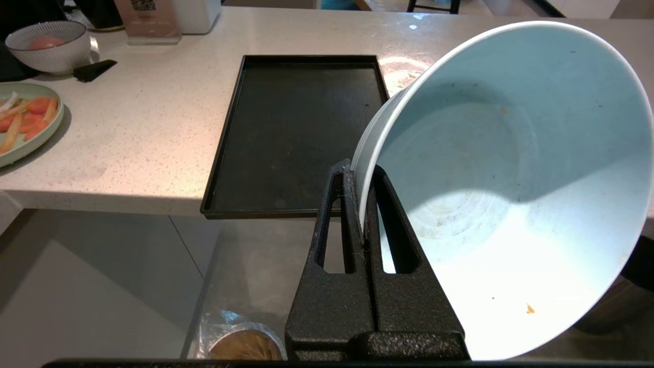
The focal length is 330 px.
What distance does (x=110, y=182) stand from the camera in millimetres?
412

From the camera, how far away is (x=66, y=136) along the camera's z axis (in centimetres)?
46.7

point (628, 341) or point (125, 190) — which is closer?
point (125, 190)

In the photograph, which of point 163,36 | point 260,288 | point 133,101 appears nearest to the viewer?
point 133,101

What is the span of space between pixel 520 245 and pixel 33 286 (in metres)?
0.61

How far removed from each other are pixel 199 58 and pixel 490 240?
0.60 m

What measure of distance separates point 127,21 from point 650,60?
3.540 ft

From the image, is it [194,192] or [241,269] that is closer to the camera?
[194,192]

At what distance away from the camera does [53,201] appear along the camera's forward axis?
0.42 m

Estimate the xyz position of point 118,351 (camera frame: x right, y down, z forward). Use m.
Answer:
(-0.420, 0.327, 0.671)

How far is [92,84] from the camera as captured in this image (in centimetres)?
55.6

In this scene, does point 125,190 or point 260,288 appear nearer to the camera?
point 125,190

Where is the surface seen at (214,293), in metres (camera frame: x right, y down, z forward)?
(-0.395, 0.365, 1.178)

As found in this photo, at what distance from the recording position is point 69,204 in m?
0.42

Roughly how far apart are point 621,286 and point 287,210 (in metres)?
1.12

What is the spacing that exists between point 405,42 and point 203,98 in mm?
440

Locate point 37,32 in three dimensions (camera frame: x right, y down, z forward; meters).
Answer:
(-0.500, -0.275, 0.572)

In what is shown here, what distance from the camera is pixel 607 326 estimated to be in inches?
43.55

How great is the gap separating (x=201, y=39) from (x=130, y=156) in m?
0.35

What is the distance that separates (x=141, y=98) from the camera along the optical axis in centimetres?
53.3

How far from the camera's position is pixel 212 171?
0.40 m

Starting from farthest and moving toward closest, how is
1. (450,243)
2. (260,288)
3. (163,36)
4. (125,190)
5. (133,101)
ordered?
(260,288)
(163,36)
(133,101)
(125,190)
(450,243)

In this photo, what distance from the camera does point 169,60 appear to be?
0.62 meters
